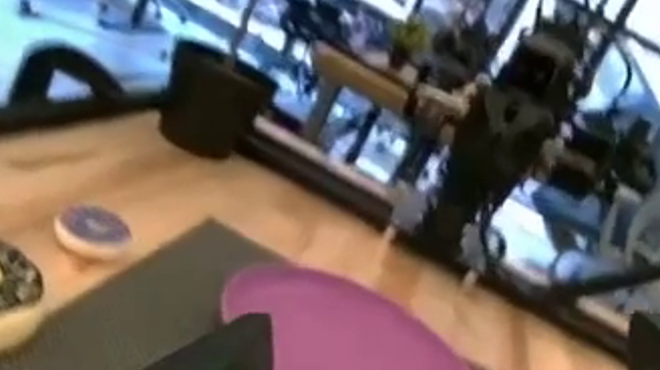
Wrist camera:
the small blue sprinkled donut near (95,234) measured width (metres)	0.047
